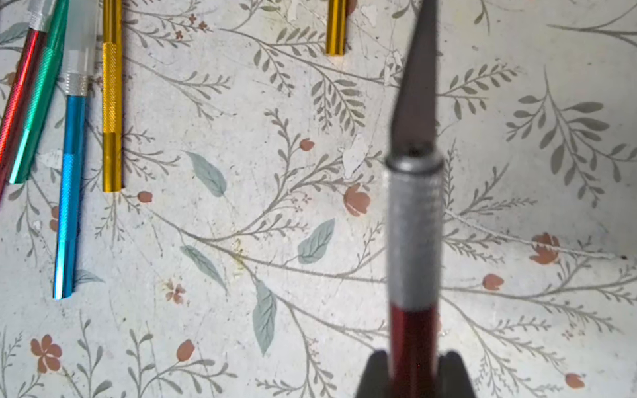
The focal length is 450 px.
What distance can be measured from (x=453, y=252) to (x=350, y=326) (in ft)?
0.182

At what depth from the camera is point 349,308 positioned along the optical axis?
0.206 m

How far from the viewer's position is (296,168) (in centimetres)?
20.8

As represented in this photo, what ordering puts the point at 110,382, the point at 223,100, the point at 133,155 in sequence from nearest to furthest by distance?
the point at 223,100 → the point at 133,155 → the point at 110,382

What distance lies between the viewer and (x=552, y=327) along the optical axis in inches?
6.77

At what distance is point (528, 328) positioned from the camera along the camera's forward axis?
17.6 cm

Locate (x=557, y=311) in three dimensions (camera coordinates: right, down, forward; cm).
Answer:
(9.6, 4.3, 17.0)

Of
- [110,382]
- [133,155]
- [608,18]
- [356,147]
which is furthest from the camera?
[110,382]

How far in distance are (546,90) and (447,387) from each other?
125 millimetres

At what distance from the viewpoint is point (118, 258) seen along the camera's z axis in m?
0.252

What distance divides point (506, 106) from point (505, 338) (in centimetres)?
8.9

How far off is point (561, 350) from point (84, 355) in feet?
0.747

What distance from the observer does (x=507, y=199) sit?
17.2cm

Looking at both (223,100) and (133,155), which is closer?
(223,100)

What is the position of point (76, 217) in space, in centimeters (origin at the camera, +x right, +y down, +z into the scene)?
(-11.3, 0.5, 25.5)

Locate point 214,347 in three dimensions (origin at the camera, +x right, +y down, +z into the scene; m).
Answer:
(-0.044, 0.062, 0.236)

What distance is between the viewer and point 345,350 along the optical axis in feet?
0.688

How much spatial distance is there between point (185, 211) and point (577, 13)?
194 mm

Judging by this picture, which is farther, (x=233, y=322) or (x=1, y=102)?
(x=1, y=102)

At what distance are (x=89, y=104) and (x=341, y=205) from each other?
0.138 metres

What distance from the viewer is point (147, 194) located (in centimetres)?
24.1

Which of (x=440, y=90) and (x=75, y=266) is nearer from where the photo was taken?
(x=440, y=90)

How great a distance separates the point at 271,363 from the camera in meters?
0.225
